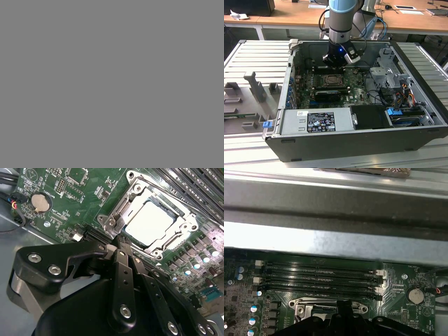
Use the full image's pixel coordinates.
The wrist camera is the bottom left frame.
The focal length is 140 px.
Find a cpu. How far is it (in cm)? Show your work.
Pixel: (150, 220)
Opposite edges: (138, 240), (161, 209)
Apparent span = √((161 − 138)² + (240 − 209)²) = 39 px
Real span ≈ 4.3 cm
Distance from the camera = focal length × real span / apparent span = 140 × 4.3 / 39 = 15.4 cm
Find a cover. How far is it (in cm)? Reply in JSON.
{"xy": [119, 220], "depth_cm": 15.7}
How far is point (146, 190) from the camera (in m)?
0.137
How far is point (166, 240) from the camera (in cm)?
16.8
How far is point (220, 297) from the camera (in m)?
0.204
